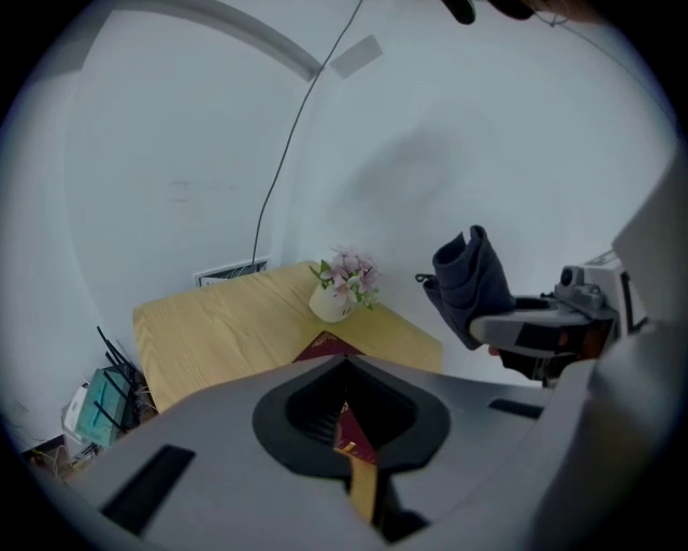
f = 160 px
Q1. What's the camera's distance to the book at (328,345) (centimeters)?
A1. 28.3 centimeters

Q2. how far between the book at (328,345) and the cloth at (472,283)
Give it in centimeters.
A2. 25.2 centimeters

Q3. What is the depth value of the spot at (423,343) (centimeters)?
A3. 45.5 centimeters

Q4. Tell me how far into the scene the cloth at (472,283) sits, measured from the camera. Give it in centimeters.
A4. 10.1 centimeters

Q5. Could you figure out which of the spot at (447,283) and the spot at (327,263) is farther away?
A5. the spot at (327,263)

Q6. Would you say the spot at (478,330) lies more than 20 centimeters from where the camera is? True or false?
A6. false

